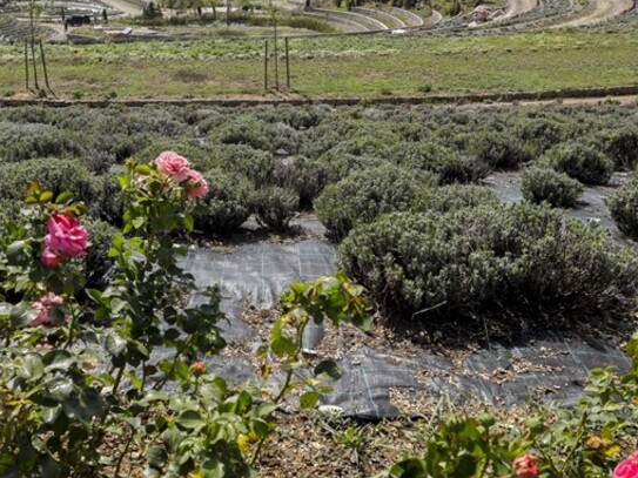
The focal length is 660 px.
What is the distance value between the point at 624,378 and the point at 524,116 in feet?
49.1

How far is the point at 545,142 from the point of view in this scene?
13.0 m

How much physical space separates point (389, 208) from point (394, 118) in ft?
37.5

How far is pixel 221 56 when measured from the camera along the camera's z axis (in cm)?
5240

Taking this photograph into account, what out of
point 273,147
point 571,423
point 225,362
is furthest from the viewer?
point 273,147

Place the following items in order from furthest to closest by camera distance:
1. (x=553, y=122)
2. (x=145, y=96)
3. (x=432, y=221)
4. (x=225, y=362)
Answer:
(x=145, y=96), (x=553, y=122), (x=432, y=221), (x=225, y=362)

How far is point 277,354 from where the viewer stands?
2.41 meters

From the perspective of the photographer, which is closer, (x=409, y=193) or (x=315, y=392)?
(x=315, y=392)

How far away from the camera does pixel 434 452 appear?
1.91m

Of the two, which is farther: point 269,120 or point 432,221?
point 269,120

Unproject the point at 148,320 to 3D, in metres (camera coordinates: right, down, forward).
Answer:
(-0.67, 0.31, 2.50)

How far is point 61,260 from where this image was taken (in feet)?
7.15

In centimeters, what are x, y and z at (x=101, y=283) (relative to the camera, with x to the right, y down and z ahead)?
(-180, 36, 519)

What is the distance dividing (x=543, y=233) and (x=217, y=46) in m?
56.8

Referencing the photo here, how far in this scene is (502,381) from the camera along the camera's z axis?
4.43 metres

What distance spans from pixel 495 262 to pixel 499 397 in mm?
1108

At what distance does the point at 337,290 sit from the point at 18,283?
3.63ft

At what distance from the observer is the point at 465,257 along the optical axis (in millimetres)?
5123

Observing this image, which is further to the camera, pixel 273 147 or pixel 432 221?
pixel 273 147

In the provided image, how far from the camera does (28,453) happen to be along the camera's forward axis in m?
1.99

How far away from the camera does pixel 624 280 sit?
17.9 feet

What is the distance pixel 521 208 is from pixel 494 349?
5.00 ft

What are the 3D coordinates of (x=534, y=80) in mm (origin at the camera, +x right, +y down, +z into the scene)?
(11284, -8636, 37075)
